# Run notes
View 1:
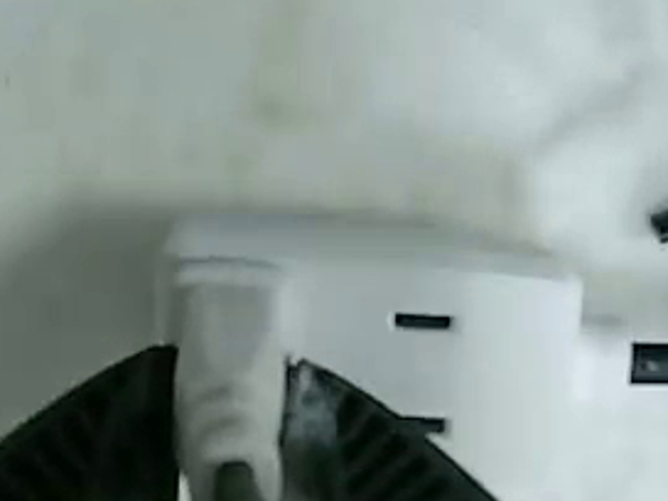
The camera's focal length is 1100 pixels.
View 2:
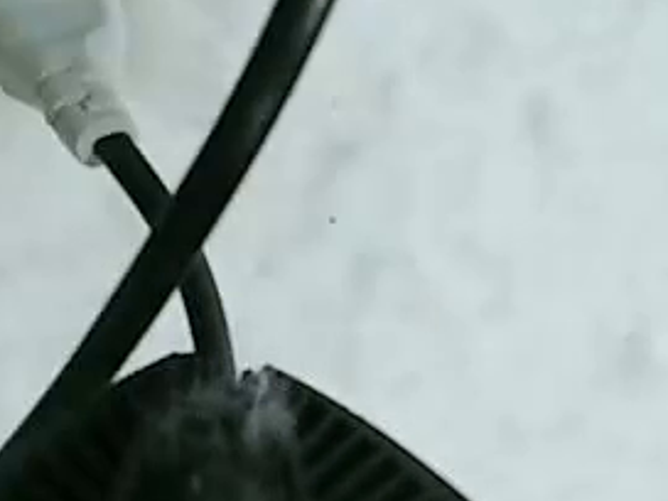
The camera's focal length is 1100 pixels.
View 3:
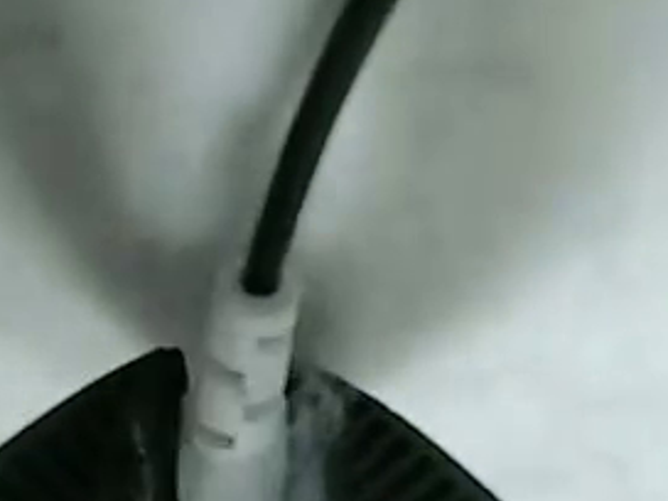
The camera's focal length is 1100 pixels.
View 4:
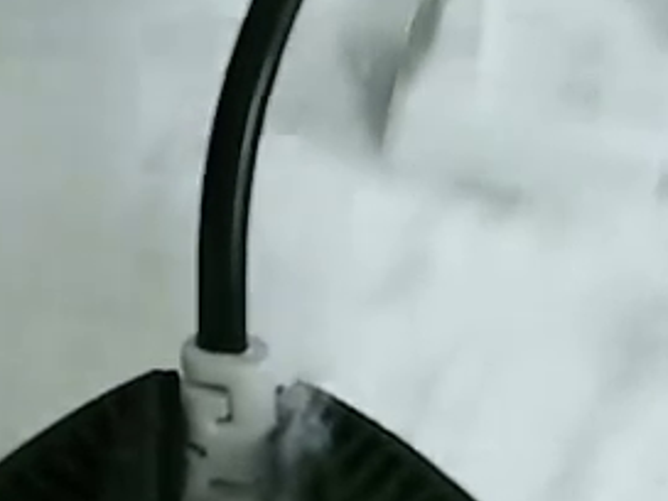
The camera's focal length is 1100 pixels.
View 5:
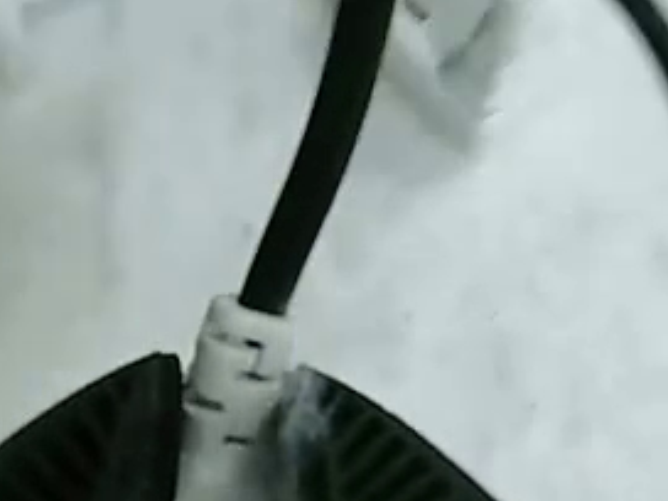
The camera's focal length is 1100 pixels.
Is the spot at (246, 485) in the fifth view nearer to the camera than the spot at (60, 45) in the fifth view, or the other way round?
spot at (246, 485) in the fifth view
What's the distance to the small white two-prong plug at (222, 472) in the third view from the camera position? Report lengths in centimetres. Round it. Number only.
11
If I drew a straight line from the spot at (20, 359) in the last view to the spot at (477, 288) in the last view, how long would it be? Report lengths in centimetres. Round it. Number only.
10
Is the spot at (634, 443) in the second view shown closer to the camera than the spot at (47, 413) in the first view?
No
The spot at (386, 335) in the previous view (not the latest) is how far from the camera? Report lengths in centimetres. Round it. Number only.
19
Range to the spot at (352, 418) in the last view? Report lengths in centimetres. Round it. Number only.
13
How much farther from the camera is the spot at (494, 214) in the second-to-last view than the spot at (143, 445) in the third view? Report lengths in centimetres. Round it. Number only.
9
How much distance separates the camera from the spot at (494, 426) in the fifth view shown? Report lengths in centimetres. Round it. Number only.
24
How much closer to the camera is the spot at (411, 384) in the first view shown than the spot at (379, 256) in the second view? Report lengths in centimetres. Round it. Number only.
5
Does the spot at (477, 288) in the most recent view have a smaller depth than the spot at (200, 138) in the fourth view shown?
No
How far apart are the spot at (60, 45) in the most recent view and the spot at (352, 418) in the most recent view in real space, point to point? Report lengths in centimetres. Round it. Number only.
16
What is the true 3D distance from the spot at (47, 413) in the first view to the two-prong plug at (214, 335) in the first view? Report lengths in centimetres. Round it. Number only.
2
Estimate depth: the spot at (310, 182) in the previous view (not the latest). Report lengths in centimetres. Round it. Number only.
20
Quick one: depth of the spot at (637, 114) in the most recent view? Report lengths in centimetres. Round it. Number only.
25
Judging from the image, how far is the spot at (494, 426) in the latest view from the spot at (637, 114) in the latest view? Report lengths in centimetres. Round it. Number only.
7
